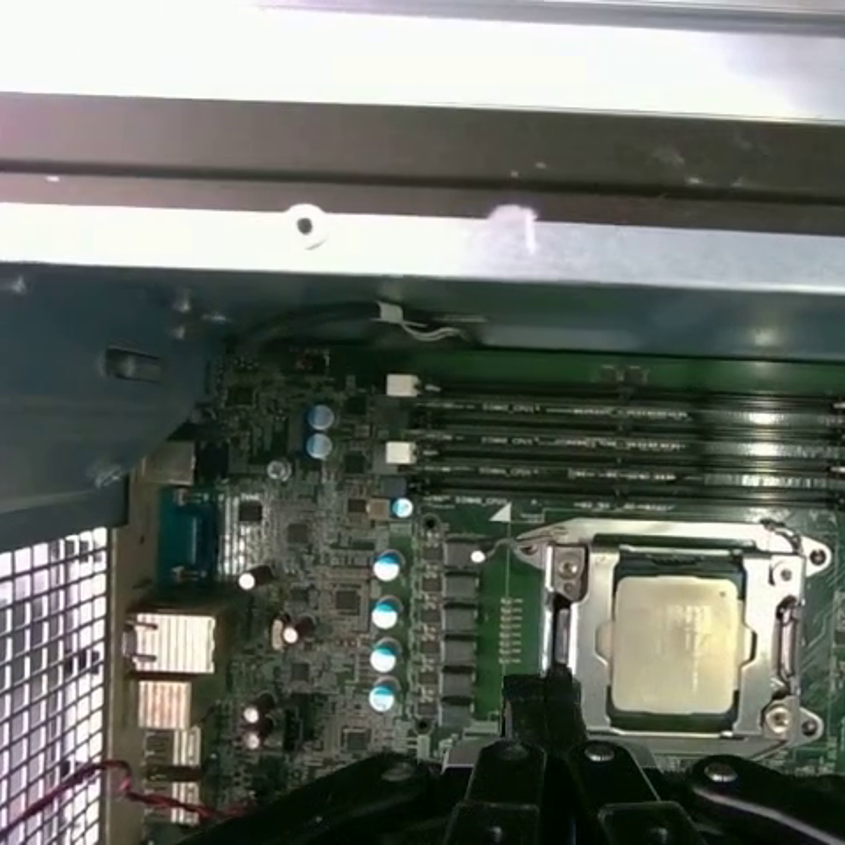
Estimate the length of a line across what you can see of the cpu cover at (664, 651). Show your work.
Real size ~ 7.4 cm
Edge pixels: (663, 757), (667, 521)
Size in pixels = sqrt((667 - 663)**2 + (757 - 521)**2) = 236 px
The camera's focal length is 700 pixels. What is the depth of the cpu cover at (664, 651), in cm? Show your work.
Distance = focal length * real size / size in pixels = 700 * 7.4 / 236 = 21.9 cm
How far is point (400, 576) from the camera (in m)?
0.23
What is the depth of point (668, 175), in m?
0.07
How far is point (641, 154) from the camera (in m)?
0.07
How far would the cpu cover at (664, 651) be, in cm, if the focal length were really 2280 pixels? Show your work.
Distance = focal length * real size / size in pixels = 2280 * 7.4 / 236 = 71.5 cm
